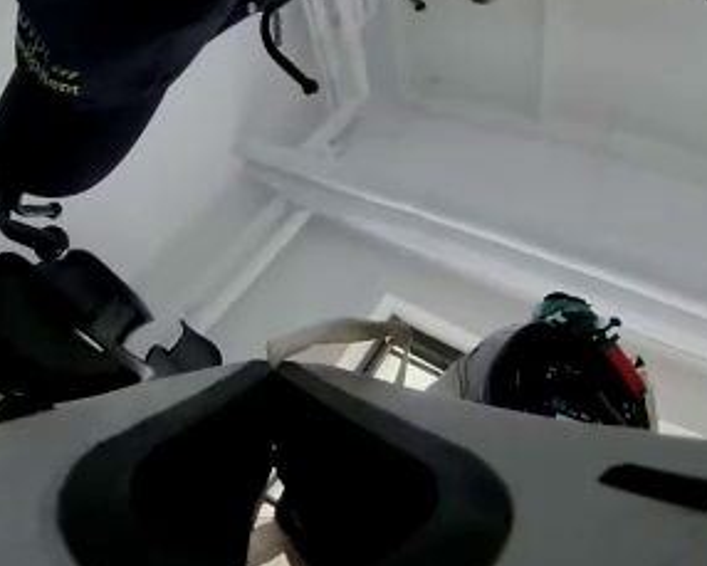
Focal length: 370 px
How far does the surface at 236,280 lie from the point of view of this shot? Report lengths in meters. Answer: I'd say 1.925 meters.
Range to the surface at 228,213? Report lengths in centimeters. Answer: I'd estimate 216.2 centimeters.
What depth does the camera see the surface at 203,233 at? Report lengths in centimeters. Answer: 208.8 centimeters or so.
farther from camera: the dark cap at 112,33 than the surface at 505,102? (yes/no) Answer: no
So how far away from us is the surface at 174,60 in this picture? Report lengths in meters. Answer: About 0.205 meters from the camera.
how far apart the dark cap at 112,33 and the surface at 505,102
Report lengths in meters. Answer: Close to 2.591 meters.
